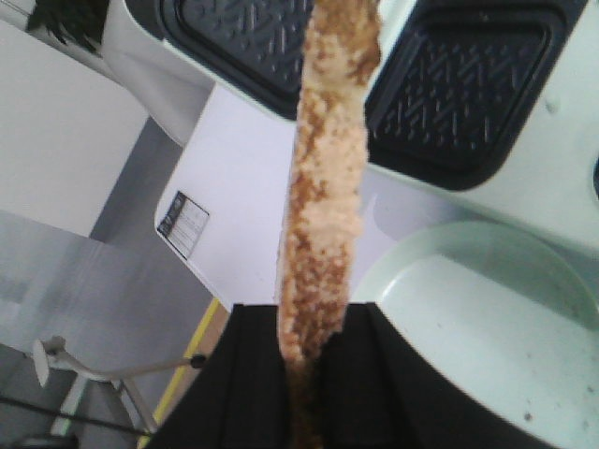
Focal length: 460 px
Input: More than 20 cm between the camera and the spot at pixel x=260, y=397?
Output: no
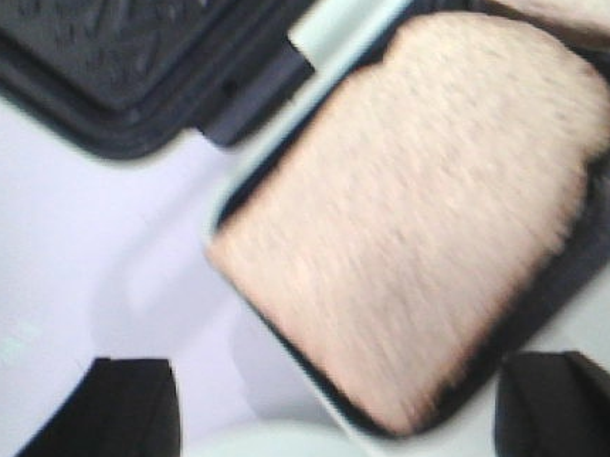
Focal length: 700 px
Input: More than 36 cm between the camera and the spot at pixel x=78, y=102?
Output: no
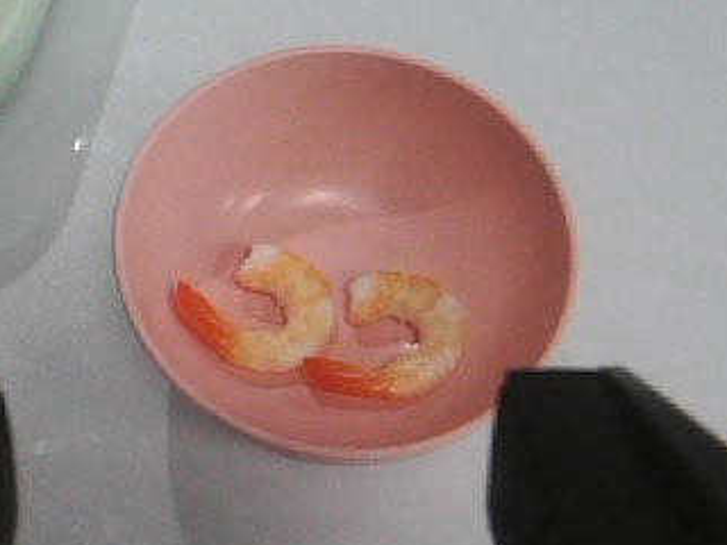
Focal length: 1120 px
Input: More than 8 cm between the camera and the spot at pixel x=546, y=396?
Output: yes
